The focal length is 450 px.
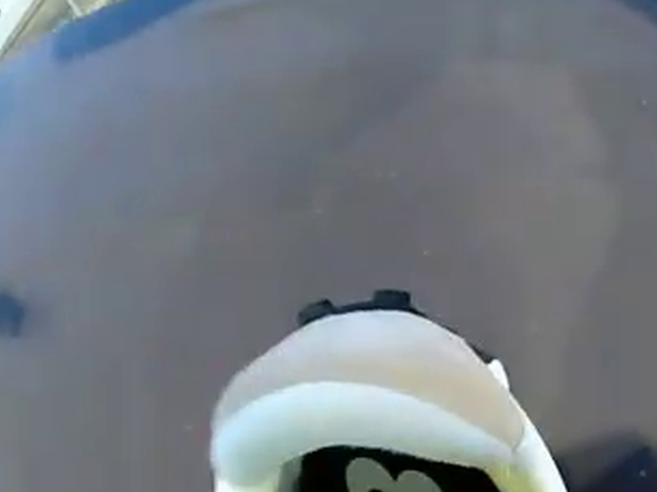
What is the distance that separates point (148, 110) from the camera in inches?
10.16

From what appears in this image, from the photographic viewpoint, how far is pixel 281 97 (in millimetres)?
237

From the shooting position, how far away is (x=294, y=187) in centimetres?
21.2

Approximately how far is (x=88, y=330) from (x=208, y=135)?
117mm

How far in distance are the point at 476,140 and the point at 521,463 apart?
165mm

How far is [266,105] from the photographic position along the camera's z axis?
0.777 ft

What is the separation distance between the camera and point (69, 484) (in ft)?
0.596

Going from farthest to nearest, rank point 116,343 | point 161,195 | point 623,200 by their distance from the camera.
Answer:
point 161,195
point 116,343
point 623,200

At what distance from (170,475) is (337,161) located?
16.1cm

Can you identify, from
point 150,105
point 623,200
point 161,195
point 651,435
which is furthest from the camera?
point 150,105

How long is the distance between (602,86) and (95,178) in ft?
0.957

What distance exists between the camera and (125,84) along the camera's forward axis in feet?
0.905

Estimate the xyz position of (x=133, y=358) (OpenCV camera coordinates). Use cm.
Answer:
(-9.5, 4.7, 19.7)

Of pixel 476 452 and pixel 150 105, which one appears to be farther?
pixel 150 105

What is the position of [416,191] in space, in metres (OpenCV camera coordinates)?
(0.038, -0.025, 0.199)

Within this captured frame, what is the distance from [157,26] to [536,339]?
0.327 metres

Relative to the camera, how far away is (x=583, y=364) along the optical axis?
0.156 metres

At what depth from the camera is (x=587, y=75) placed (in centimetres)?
21.1

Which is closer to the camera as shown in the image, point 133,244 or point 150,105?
point 133,244

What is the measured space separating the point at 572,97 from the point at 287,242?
16.3cm

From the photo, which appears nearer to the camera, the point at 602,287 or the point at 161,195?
the point at 602,287

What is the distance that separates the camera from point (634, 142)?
0.625ft

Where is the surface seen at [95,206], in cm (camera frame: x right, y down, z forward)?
(-13.7, -2.8, 23.8)
